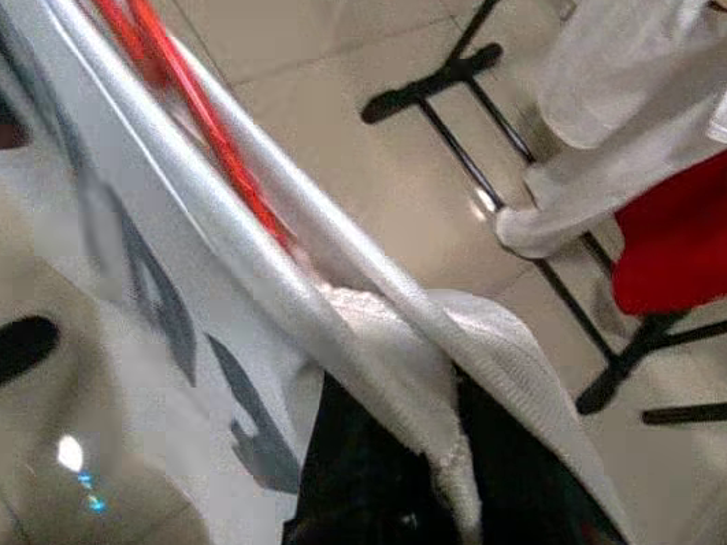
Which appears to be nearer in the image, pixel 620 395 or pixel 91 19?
pixel 91 19

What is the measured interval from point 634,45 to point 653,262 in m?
0.32

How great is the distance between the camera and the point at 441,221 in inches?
38.21

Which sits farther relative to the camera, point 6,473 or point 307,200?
point 6,473

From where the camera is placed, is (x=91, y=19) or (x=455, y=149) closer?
(x=91, y=19)

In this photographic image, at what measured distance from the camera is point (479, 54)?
109.0 cm

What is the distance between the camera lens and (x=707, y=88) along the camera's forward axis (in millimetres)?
628

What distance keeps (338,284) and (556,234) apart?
2.950 feet

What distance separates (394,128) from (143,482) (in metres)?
0.69

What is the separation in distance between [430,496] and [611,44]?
796 millimetres

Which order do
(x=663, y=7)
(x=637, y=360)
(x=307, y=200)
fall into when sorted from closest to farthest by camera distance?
(x=307, y=200) → (x=663, y=7) → (x=637, y=360)

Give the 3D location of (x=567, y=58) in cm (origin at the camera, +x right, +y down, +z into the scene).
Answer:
(30.5, -32.1, 80.6)

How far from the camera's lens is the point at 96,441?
2.311ft

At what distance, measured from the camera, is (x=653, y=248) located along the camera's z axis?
0.81 m

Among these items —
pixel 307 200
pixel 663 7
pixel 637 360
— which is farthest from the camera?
pixel 637 360

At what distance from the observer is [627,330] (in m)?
1.04

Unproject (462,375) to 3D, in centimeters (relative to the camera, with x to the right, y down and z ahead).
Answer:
(1.3, 1.3, 7.1)

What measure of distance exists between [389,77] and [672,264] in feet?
1.95

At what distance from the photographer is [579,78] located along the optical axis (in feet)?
2.53

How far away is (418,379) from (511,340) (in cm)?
1.8

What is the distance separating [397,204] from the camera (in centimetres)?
95.1

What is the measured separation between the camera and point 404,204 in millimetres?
956

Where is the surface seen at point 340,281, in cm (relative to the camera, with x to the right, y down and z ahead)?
(-0.3, 0.1, 7.7)
